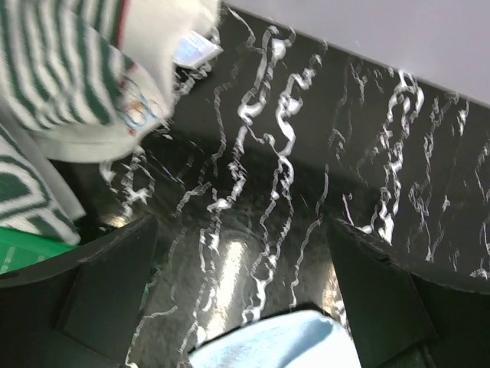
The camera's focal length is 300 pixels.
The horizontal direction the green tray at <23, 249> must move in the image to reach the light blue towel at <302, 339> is right.
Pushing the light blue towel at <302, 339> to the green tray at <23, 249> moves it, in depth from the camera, closer
